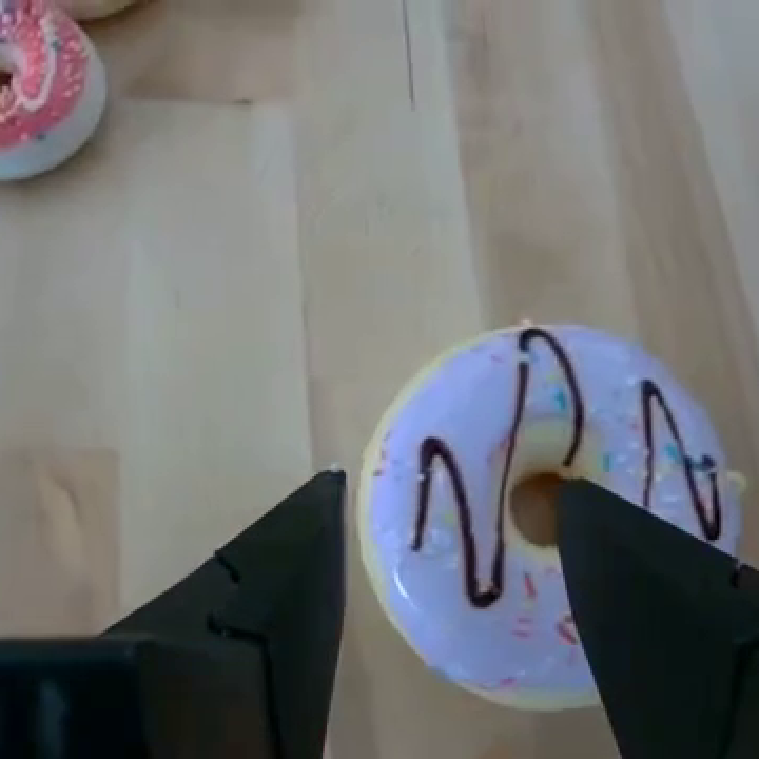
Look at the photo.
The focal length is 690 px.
Give the fingertip-relative position of the tiny donut at [547, 403], gripper frame. Report lengths in mm. No need to be exact. right by 20 mm, then up by 3 mm, then forward by 35 mm
